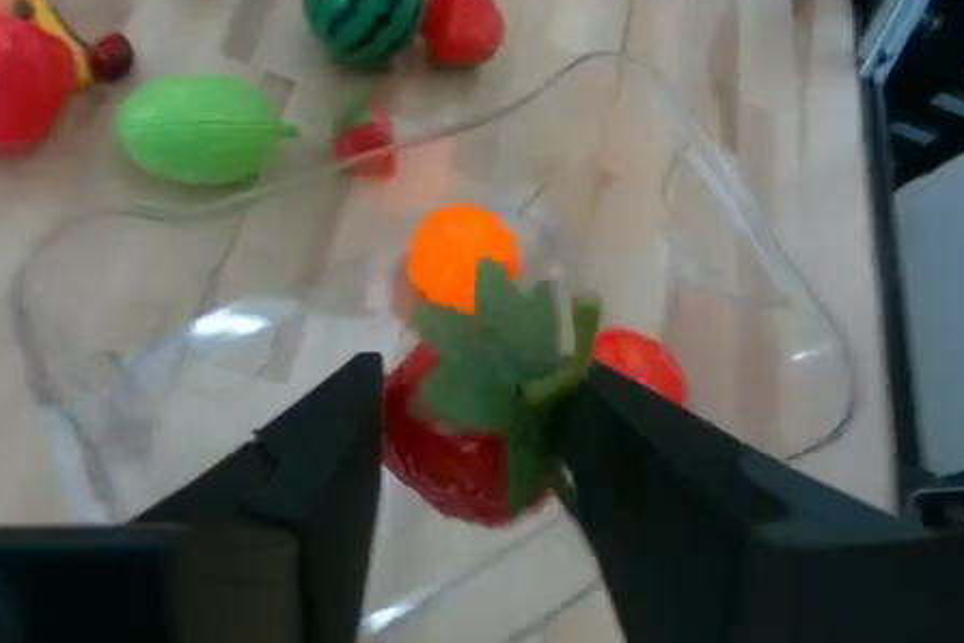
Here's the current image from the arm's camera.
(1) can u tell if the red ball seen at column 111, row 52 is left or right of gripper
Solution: left
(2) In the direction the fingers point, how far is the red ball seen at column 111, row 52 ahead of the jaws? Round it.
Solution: 0.24 m
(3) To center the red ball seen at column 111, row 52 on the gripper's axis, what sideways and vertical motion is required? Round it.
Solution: left: 0.15 m, up: 0.04 m
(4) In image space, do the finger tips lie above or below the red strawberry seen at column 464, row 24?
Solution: below
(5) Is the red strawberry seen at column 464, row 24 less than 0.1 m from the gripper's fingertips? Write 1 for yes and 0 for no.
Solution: 0
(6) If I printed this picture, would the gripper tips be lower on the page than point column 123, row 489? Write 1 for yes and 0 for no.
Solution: 0
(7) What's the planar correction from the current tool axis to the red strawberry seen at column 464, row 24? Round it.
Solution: right: 0.02 m, up: 0.05 m
